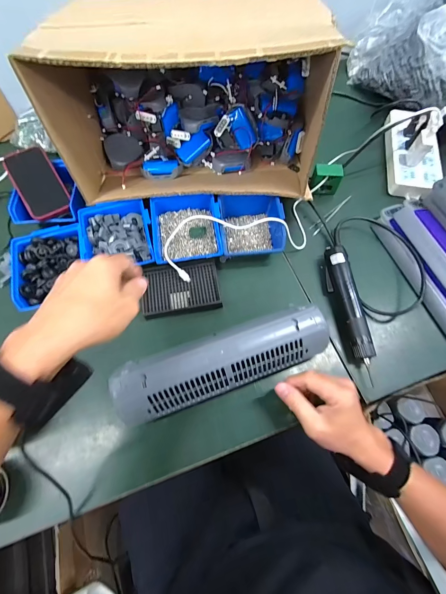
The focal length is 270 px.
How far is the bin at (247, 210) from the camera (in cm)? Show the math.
Edge pixels: (219, 230), (285, 230)
True size parallel to the image plane ≈ 12.2 cm
Apparent size = 285 - 219 = 66 px
Depth = focal length × true size / apparent size = 270 × 12.2 / 66 = 49.9 cm
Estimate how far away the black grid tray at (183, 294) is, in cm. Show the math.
Edge pixels: (141, 303), (219, 290)
True size parallel to the image plane ≈ 14.0 cm
Apparent size = √((219 - 141)² + (303 - 290)²) = 79 px
Depth = focal length × true size / apparent size = 270 × 14.0 / 79 = 47.8 cm
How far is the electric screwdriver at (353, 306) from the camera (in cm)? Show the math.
Edge pixels: (330, 246), (371, 386)
True size parallel to the image plane ≈ 24.5 cm
Apparent size = √((371 - 330)² + (386 - 246)²) = 146 px
Depth = focal length × true size / apparent size = 270 × 24.5 / 146 = 45.3 cm
